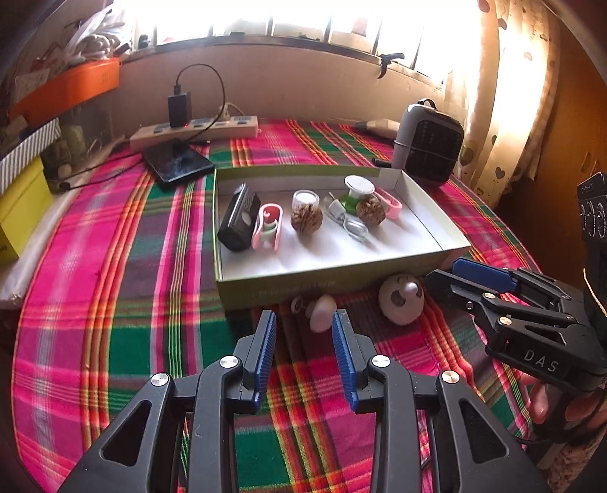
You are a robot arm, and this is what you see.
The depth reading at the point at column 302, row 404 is 12.2 cm.
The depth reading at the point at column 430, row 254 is 18.0 cm.
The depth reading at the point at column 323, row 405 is 12.3 cm.
